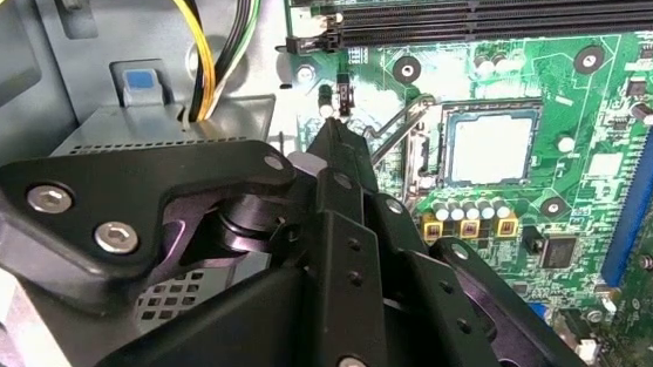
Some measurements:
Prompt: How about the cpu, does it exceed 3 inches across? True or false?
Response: false

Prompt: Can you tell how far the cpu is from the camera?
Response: about 8 inches

